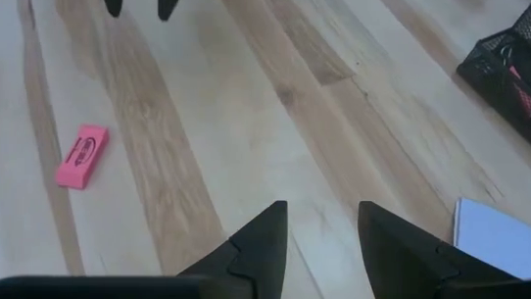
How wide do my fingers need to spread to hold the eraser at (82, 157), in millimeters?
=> 22 millimeters.
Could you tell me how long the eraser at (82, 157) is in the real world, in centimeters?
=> 5.0 centimeters.
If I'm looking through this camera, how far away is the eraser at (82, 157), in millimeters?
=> 234 millimeters.
